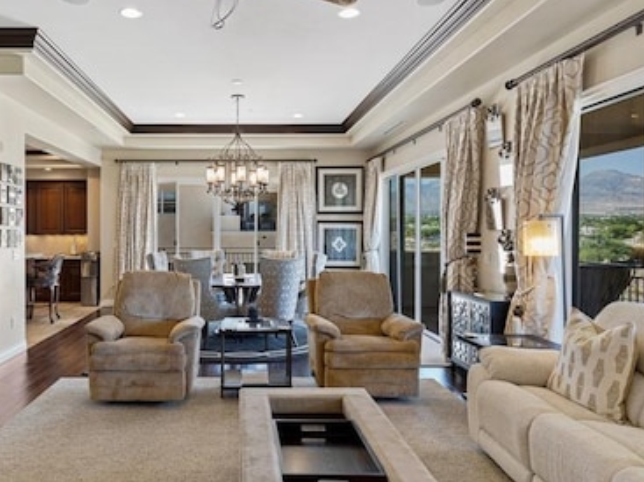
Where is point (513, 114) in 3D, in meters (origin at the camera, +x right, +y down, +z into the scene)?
(1.64, -1.12, 5.14)

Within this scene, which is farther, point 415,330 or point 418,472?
point 415,330

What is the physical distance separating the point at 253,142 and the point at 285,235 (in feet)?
5.55

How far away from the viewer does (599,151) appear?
14.3 feet

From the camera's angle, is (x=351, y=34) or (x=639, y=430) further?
(x=351, y=34)

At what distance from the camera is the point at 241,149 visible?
365 inches

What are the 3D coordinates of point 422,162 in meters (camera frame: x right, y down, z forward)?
(1.28, -1.07, 7.65)

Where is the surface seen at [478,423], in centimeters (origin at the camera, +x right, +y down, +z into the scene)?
(93, 111, 360)

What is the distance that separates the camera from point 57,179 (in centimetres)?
1005

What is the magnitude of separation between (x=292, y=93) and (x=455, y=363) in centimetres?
375

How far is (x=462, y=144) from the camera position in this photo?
5.98m

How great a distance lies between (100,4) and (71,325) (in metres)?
5.16

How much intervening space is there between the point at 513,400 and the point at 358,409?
33.2 inches

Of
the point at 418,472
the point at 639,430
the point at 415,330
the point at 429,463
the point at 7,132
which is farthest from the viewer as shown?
the point at 7,132

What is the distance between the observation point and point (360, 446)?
2756 mm

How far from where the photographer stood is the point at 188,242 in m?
9.79

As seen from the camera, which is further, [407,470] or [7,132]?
[7,132]

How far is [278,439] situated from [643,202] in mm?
2860

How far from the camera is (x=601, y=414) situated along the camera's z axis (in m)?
3.04

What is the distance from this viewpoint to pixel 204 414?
4.07m

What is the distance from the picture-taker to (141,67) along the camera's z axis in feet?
18.5

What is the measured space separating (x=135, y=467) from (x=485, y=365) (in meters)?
2.21

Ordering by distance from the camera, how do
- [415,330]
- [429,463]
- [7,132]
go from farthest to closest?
1. [7,132]
2. [415,330]
3. [429,463]
